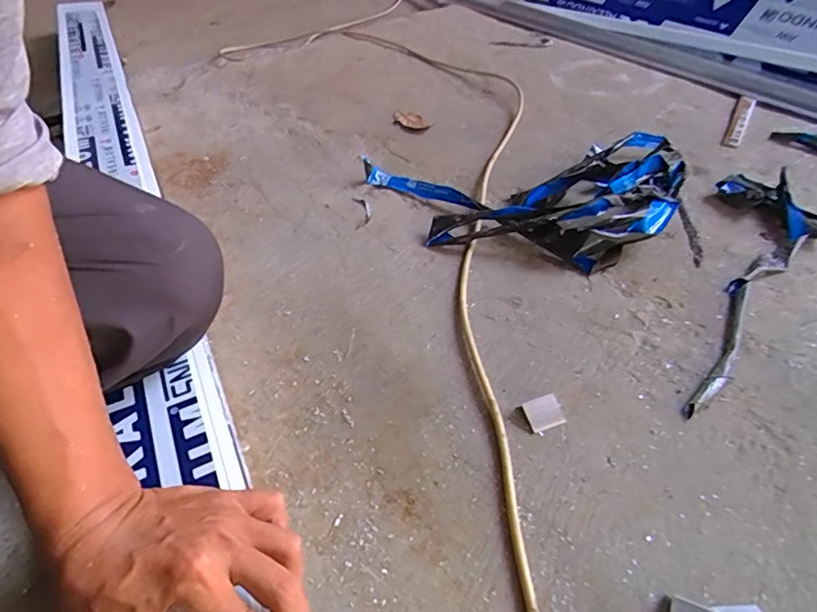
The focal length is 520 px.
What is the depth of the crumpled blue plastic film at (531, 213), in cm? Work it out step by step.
Opposite edges: (366, 183), (679, 153)
Actual size ≈ 38.3 cm
Apparent size = √((679 − 366)² + (183 − 153)²) = 314 px
Depth = focal length × actual size / apparent size = 520 × 38.3 / 314 = 63.4 cm
